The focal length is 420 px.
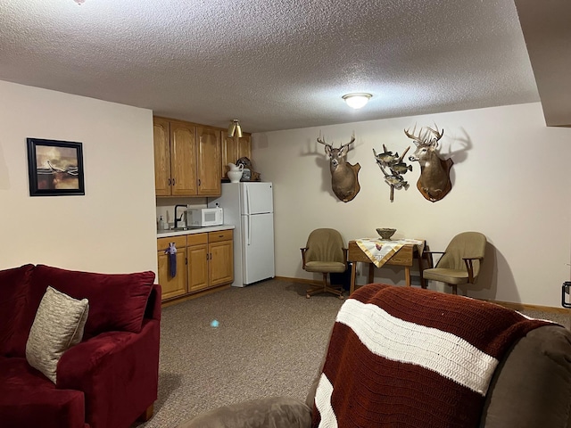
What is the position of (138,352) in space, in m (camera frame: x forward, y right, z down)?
(2.43, -0.85, 0.80)

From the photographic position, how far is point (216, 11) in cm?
223

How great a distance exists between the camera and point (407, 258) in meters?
4.91

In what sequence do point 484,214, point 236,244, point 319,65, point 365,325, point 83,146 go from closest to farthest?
point 365,325
point 319,65
point 83,146
point 484,214
point 236,244

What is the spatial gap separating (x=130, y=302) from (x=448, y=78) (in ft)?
10.1

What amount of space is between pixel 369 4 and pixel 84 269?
3484mm

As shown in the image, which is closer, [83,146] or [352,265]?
[83,146]

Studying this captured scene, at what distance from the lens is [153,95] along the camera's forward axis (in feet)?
13.3

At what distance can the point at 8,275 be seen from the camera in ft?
8.77

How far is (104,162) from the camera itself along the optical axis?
4.28m

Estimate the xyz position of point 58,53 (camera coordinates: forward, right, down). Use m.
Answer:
(2.84, -1.54, -1.09)

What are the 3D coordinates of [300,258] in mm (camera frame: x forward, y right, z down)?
(6312, 222, 665)

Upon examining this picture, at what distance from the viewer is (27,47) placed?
2.73m

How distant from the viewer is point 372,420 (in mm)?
1196

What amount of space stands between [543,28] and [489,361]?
1.69 metres

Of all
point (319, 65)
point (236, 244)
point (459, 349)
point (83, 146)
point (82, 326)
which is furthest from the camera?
point (236, 244)

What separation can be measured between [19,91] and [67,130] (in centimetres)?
50

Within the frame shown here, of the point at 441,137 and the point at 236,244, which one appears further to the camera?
the point at 236,244

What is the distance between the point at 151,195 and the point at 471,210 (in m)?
3.77

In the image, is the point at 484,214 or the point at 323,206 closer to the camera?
the point at 484,214

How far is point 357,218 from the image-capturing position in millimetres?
5840

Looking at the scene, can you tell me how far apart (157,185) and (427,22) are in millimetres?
3673

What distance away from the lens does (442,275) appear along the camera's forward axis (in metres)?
4.56
